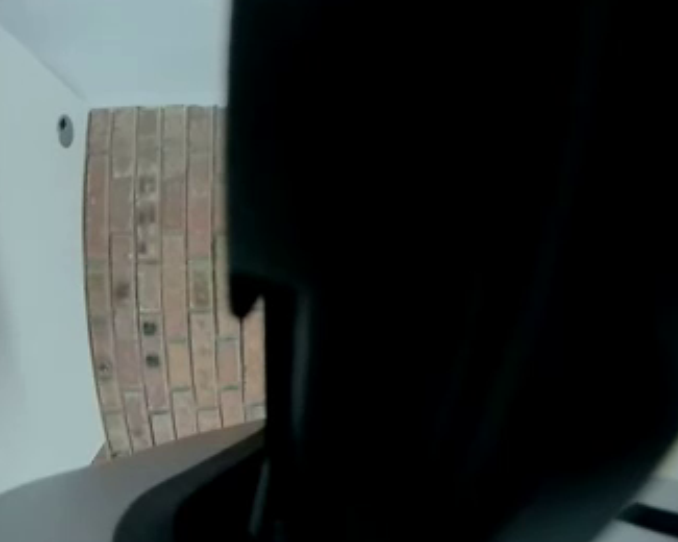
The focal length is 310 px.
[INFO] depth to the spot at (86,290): 67.0 centimeters
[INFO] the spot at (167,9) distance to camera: 41.4 centimeters
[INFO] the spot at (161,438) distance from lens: 75.7 centimeters
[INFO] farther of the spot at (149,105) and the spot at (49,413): the spot at (149,105)
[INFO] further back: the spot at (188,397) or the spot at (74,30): the spot at (188,397)
